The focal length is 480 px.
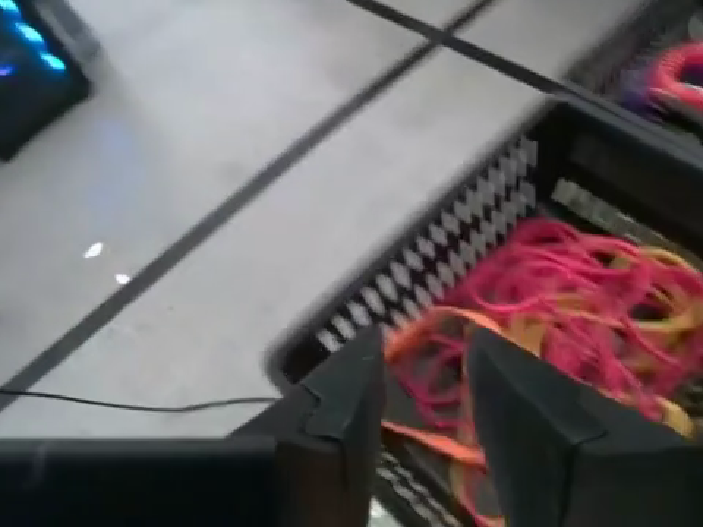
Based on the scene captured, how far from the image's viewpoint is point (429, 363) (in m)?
0.183

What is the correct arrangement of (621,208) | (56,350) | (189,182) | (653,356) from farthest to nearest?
1. (189,182)
2. (56,350)
3. (621,208)
4. (653,356)

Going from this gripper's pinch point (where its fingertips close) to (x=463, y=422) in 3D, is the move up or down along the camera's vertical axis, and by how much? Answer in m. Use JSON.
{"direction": "down", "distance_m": 0.038}

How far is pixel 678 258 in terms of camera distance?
17.3cm

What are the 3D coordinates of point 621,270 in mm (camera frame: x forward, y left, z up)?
(172, -102, -2)

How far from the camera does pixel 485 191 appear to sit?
0.183 metres

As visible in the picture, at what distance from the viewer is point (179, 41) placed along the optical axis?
6.997ft

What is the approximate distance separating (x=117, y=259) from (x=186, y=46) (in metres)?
1.094

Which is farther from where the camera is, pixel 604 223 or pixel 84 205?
pixel 84 205

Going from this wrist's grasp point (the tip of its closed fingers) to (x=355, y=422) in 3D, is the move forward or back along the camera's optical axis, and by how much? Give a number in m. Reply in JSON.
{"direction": "back", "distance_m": 0.041}

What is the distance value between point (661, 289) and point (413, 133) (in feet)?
4.977

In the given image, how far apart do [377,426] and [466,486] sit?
0.288 feet

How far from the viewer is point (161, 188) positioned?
1681 millimetres

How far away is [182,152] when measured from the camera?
1755mm

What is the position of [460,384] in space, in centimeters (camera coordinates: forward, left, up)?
(17.8, -4.2, -4.6)

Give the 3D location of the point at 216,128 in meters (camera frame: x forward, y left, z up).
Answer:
(1.799, 0.499, 0.503)

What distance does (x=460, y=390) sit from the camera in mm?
176

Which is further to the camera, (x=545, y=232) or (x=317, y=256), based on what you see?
(x=317, y=256)

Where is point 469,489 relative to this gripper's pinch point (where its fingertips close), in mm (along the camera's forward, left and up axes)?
(51, -23, -58)

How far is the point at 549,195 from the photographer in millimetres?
211

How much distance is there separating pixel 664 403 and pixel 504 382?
10.7 centimetres

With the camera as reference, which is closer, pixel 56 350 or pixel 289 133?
pixel 56 350

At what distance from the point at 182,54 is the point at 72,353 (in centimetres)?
134.4

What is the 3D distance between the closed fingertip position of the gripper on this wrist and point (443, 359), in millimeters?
76

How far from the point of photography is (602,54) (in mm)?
200

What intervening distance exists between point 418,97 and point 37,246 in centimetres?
139.3

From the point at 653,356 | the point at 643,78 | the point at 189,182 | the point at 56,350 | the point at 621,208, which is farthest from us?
the point at 189,182
